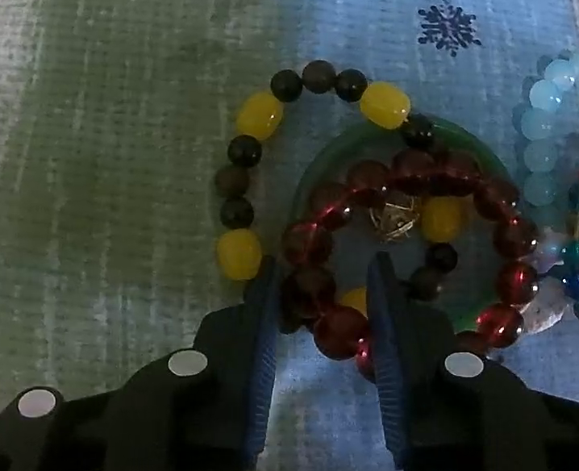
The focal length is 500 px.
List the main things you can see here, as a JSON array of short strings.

["dark red bead bracelet", "yellow and dark bead bracelet", "green ring", "pale blue beads", "black gripper fingers", "cloth surface"]

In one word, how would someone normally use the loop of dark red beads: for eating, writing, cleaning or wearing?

Wearing

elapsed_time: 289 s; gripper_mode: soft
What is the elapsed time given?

The elapsed time is 289 seconds.

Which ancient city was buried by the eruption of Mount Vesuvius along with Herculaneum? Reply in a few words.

The city of Pompeii

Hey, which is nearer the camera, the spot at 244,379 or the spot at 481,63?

the spot at 244,379

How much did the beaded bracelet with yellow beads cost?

I can't tell its price from the photo.

